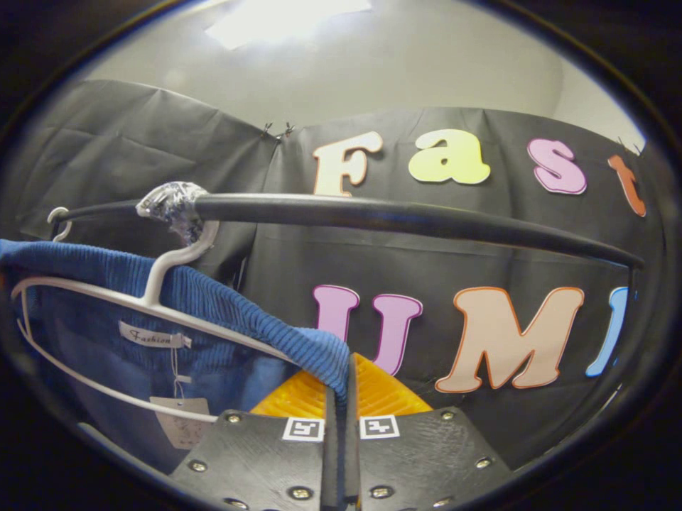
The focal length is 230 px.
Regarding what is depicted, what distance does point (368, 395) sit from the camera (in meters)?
0.083

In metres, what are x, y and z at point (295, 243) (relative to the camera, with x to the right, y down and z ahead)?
(-0.149, -0.046, 0.722)

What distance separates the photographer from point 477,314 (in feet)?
1.343

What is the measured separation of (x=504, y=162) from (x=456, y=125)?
0.762ft

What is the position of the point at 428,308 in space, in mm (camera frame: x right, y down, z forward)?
(204, 139, 486)

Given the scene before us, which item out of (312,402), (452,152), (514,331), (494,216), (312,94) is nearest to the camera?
(312,402)

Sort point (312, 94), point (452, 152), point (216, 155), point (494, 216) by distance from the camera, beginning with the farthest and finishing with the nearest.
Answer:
1. point (312, 94)
2. point (216, 155)
3. point (452, 152)
4. point (494, 216)

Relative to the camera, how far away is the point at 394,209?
0.351 feet

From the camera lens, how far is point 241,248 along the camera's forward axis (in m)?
0.769

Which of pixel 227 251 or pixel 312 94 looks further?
pixel 312 94

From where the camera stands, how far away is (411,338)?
491 millimetres

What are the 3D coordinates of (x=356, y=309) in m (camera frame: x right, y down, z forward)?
(0.042, 0.159, 0.574)

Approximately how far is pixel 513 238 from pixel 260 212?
0.144 m

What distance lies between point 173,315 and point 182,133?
857 mm

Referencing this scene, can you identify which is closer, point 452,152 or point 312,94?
point 452,152

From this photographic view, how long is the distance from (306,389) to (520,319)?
0.511m

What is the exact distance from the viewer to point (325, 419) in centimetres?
6.5

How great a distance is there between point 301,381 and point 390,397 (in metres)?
0.046

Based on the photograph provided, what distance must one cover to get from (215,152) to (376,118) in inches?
25.36

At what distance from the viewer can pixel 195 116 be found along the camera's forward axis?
0.583 m

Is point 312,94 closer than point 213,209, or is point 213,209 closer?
point 213,209

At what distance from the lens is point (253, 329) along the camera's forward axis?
0.396 ft

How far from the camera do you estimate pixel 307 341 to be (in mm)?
113
